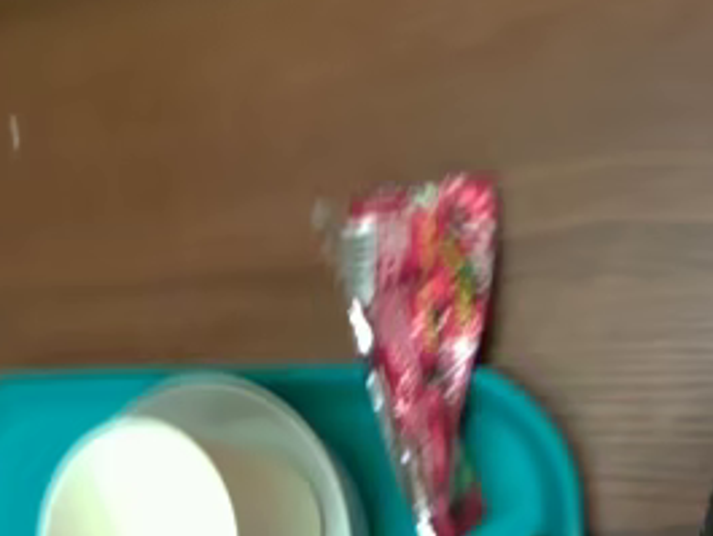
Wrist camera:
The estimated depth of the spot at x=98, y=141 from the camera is 43.4 cm.
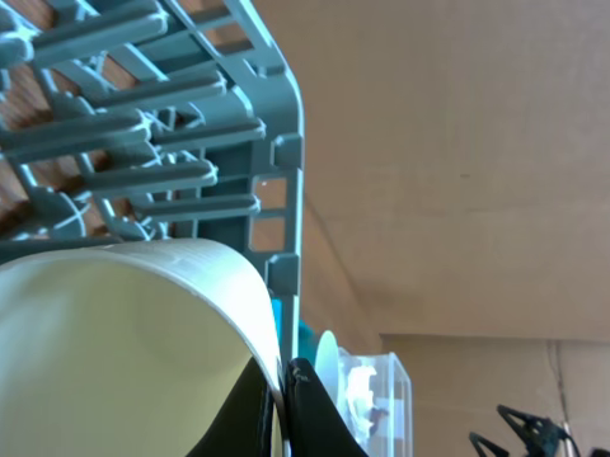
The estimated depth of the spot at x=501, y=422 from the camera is 114.5 cm.
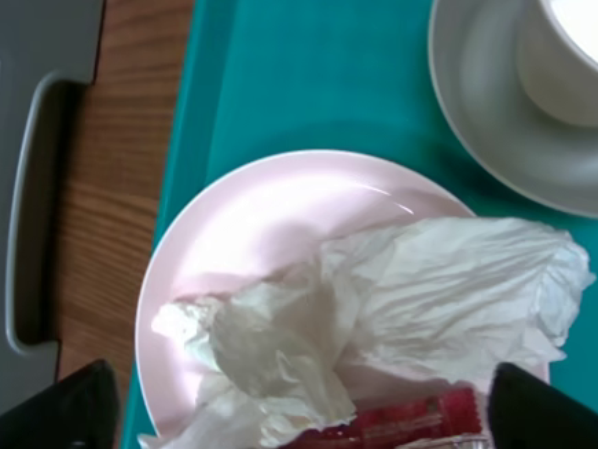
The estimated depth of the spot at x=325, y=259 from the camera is 20.2 cm.
